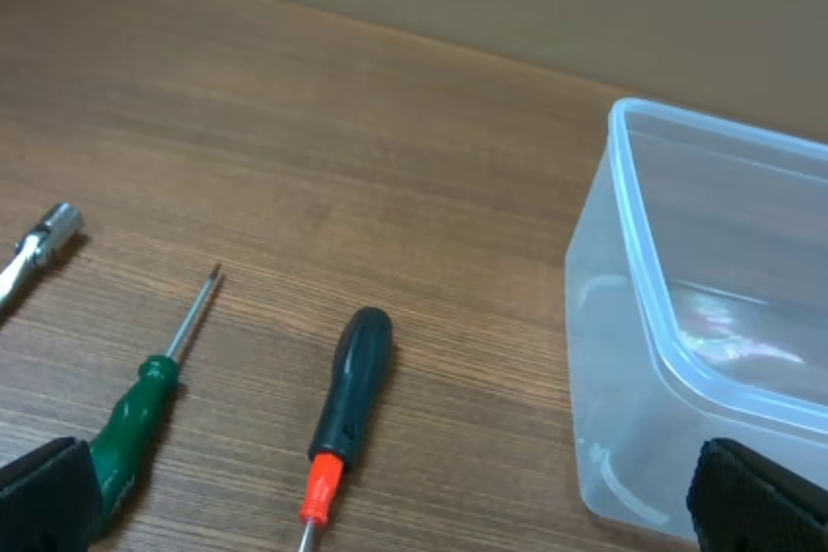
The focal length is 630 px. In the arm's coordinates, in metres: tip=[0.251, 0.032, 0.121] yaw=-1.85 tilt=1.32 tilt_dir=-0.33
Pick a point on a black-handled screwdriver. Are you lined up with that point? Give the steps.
Black-handled screwdriver: pixel (366, 343)
Spot straight below the gripper: below the picture
Offset right in the picture ~ 0.010 m
Offset up in the picture ~ 0.127 m
Picture right, in the arm's axes = (cos(yaw), sin(yaw)) = (cos(-1.85), sin(-1.85)) = (-0.276, -0.961)
Picture up, in the arm's axes = (-sin(yaw), cos(yaw)) = (0.961, -0.276)
Move = offset right * picture right + offset up * picture up = 0.010 * (-0.276, -0.961) + 0.127 * (0.961, -0.276) = (0.119, -0.045) m
Goal = tip + move = (0.251, 0.032) + (0.119, -0.045) = (0.370, -0.013) m
Distance to move = sqrt(0.119**2 + (-0.045)**2) = 0.127 m
Lined up (within 0.02 m)? 0.127 >= 0.02, so no
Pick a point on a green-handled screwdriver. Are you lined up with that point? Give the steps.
Green-handled screwdriver: pixel (119, 446)
Spot straight below the gripper: below the picture
Offset right in the picture ~ -0.074 m
Offset up in the picture ~ 0.069 m
Picture right, in the arm's axes = (cos(yaw), sin(yaw)) = (cos(-1.85), sin(-1.85)) = (-0.276, -0.961)
Picture up, in the arm's axes = (-sin(yaw), cos(yaw)) = (0.961, -0.276)
Move = offset right * picture right + offset up * picture up = -0.074 * (-0.276, -0.961) + 0.069 * (0.961, -0.276) = (0.087, 0.052) m
Goal = tip + move = (0.251, 0.032) + (0.087, 0.052) = (0.338, 0.084) m
Distance to move = sqrt(0.087**2 + 0.052**2) = 0.101 m
Lined up (within 0.02 m)? 0.101 >= 0.02, so no
